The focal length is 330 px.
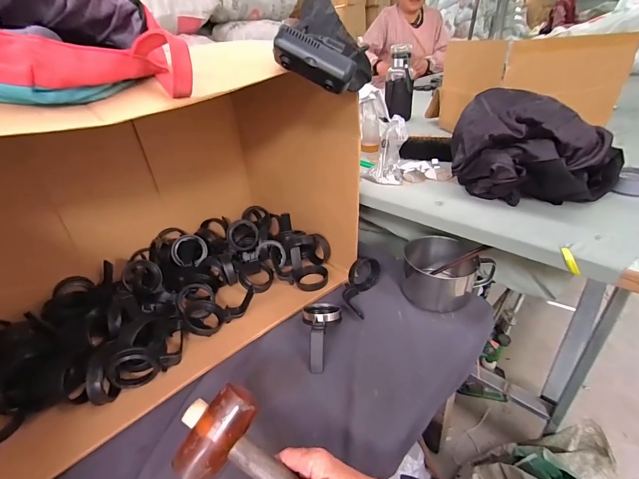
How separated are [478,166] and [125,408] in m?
0.685

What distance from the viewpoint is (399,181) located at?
26.56 inches

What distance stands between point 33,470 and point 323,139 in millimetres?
654

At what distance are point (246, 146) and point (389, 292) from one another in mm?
486

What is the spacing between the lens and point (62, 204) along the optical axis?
66.7 cm

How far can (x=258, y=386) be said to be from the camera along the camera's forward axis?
1.686 feet

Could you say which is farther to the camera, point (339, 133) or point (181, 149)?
point (181, 149)

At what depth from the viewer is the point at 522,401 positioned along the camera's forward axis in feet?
2.596

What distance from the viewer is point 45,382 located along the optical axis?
51.9 cm

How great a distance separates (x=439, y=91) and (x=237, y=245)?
707 millimetres

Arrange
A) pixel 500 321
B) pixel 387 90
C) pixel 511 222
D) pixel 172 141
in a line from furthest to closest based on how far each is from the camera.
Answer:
pixel 387 90
pixel 500 321
pixel 172 141
pixel 511 222

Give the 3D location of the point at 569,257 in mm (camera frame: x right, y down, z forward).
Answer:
(338, 24, 443)

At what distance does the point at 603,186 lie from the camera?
58.2 centimetres

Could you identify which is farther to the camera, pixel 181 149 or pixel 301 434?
pixel 181 149

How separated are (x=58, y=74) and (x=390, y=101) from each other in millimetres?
925

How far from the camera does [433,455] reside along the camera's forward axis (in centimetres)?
86.3

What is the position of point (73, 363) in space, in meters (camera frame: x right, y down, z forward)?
(-0.389, 0.196, 0.528)

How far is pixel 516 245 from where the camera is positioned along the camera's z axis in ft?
1.615

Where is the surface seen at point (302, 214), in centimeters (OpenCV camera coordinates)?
(-4.1, -5.9, 77.5)

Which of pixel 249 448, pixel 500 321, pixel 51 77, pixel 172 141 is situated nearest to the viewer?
pixel 51 77

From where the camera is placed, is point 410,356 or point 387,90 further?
point 387,90

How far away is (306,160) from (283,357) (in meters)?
0.382

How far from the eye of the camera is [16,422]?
481 millimetres
